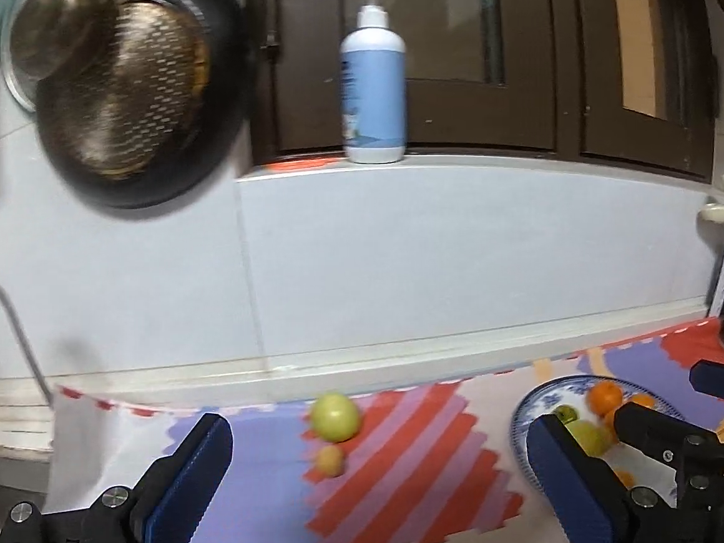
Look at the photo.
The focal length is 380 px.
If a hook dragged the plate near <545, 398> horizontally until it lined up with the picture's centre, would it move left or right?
left
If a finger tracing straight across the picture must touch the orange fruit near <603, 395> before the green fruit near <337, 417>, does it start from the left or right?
right
